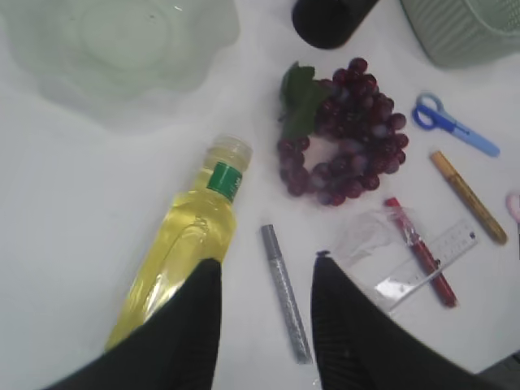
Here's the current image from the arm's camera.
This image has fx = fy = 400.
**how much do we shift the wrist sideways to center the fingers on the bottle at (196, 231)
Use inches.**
Left by 2.2 inches

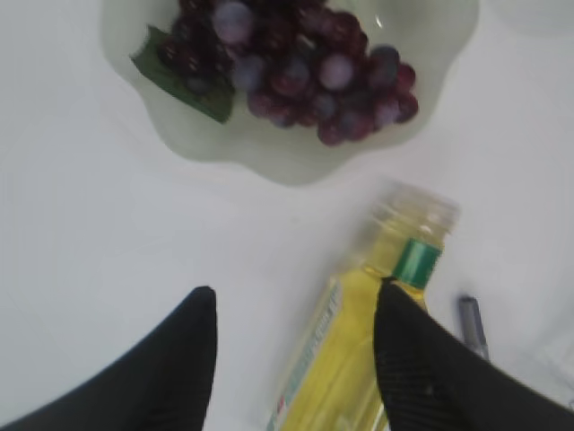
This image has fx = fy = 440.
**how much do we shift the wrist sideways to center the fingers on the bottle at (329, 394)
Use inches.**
Right by 0.9 inches

